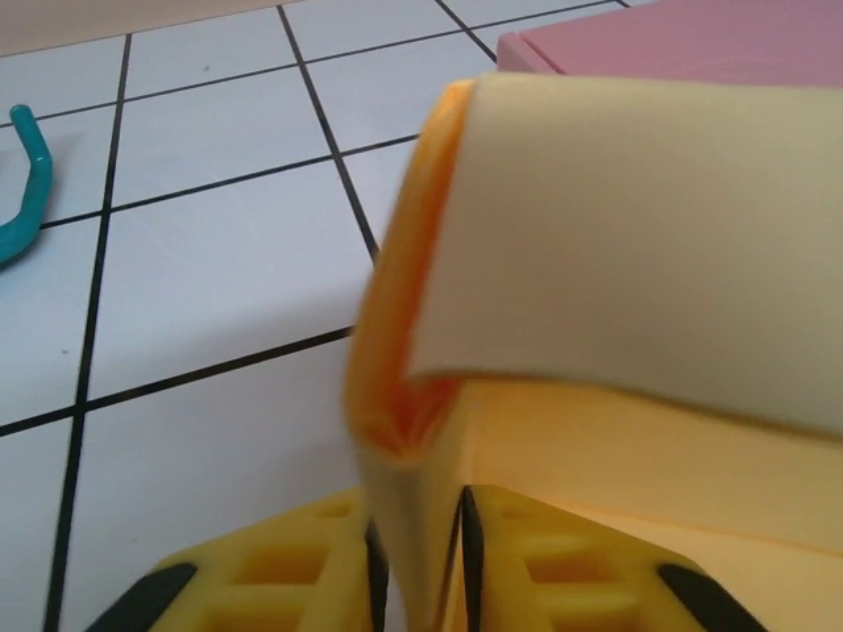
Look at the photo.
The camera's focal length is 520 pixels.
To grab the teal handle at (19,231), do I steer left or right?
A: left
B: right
A
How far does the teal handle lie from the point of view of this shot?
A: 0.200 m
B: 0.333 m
A
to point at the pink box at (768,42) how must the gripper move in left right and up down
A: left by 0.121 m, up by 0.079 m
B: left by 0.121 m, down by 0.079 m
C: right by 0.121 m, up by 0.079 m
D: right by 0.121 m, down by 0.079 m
C
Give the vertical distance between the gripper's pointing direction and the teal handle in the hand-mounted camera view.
up by 0.014 m
